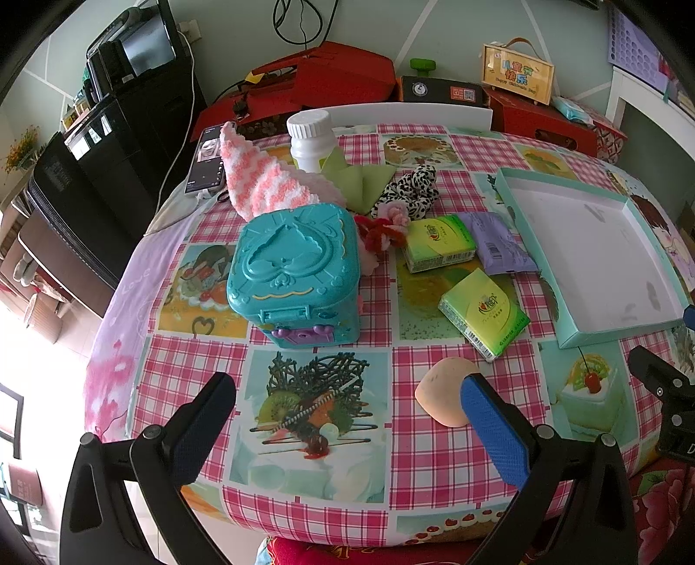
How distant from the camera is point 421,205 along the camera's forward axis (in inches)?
9.52

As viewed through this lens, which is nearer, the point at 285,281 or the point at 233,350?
the point at 285,281

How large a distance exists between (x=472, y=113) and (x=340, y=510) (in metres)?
0.641

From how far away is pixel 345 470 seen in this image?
6.08 inches

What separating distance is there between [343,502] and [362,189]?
31.2 centimetres

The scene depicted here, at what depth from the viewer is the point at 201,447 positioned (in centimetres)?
6.9

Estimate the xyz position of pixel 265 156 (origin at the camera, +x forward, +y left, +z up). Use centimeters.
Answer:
(19.1, 6.7, 11.8)

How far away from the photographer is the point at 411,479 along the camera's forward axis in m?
0.143

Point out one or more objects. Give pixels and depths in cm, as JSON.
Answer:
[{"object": "peach sponge", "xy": [439, 396], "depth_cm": 16.3}, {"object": "teal box", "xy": [295, 273], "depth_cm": 14.3}]

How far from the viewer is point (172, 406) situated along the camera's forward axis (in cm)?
19.1

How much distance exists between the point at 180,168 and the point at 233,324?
1.718ft

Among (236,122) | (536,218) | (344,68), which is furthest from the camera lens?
(236,122)

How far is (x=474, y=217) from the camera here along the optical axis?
236 millimetres

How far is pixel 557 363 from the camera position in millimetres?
168

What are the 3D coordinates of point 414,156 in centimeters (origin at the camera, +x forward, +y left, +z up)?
(34.5, -10.0, 21.0)

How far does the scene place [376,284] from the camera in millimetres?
237

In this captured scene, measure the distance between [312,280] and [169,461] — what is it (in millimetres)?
109

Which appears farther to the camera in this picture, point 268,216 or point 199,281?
point 199,281
